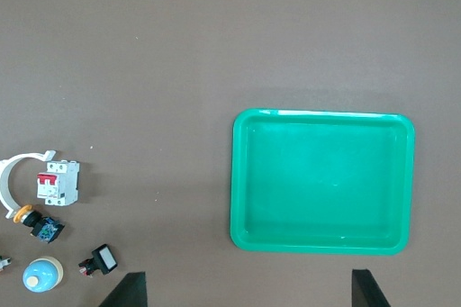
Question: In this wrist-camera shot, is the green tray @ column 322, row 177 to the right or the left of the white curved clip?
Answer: right

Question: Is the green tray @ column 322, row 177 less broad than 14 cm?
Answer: no

